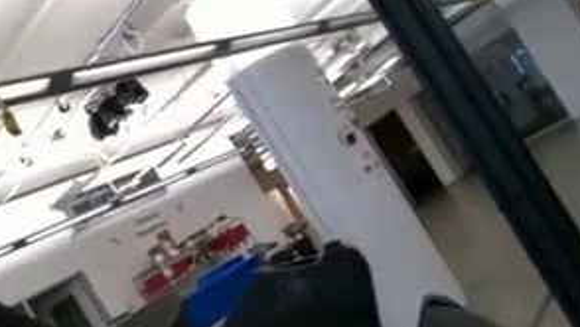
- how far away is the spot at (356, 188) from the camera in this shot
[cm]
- About 403.1 cm.
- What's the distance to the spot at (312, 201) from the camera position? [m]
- Roughly 4.002 m.
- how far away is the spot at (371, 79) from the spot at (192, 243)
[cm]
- Just about 191.7 cm.
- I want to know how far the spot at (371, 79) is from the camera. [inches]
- 198.4 in, roughly.
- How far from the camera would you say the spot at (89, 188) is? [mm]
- Somewhere near 4987 mm.
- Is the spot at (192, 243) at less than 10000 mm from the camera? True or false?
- true
